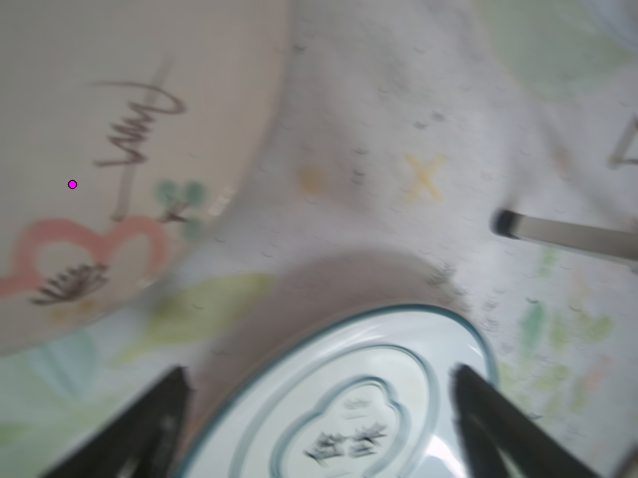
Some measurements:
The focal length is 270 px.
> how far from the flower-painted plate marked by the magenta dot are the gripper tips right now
Roughly 4.0 inches.
